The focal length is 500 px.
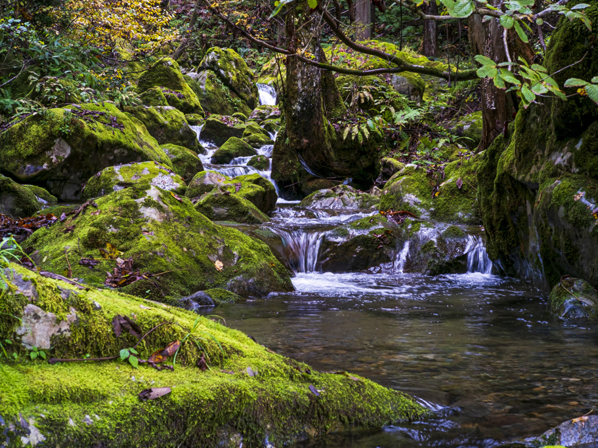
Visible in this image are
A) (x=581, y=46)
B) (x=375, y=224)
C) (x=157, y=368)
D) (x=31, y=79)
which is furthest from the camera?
(x=31, y=79)

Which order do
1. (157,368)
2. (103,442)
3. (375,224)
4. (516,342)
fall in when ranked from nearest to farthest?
(103,442)
(157,368)
(516,342)
(375,224)

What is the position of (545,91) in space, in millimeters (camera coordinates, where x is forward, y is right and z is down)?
(2077, 1027, -553)

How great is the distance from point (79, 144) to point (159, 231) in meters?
6.58

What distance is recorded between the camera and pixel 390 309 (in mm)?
6073

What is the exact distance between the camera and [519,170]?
7.23m

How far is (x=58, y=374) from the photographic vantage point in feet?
6.73

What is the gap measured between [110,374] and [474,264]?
7.66m

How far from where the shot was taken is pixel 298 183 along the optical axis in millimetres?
14415

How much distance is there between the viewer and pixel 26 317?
2112 millimetres

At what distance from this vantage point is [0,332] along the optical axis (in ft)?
6.71

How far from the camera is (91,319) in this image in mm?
2278

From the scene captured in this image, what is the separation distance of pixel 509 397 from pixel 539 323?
2.43 meters

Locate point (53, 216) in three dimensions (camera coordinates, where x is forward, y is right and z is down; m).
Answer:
(8.27, -4.04, -0.12)

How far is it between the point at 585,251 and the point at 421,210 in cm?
471

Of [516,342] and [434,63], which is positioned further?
[434,63]

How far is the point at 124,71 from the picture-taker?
20.0 meters

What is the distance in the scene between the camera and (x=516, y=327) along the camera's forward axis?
508 cm

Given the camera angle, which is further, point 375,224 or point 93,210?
point 375,224

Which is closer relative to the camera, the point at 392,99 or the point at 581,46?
the point at 581,46

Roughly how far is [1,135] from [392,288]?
9871mm

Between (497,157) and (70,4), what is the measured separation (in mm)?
13511

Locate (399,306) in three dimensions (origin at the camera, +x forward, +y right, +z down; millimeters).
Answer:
(6271, 1262, 1039)
